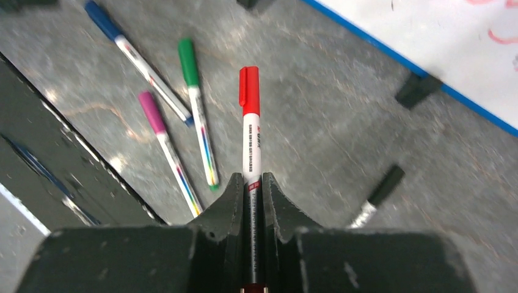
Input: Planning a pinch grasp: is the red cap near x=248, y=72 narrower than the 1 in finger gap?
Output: yes
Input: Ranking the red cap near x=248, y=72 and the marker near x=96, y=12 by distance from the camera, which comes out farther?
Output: The marker sits farther back.
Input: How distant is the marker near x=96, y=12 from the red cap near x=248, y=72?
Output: roughly 6.5 in
